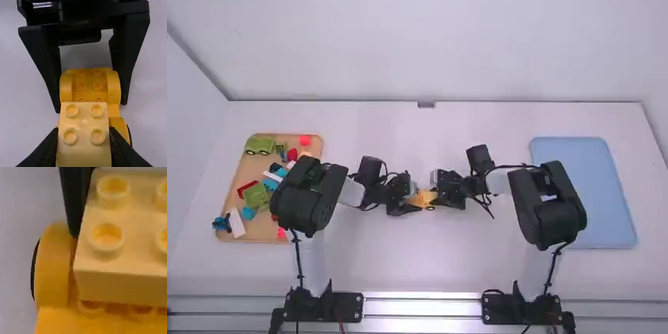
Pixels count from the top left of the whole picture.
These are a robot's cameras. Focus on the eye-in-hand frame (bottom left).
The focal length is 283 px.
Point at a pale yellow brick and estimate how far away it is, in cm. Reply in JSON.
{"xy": [141, 220], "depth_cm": 7.7}
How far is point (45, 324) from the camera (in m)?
0.093
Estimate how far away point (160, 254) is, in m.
0.070
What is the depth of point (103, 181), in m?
0.081
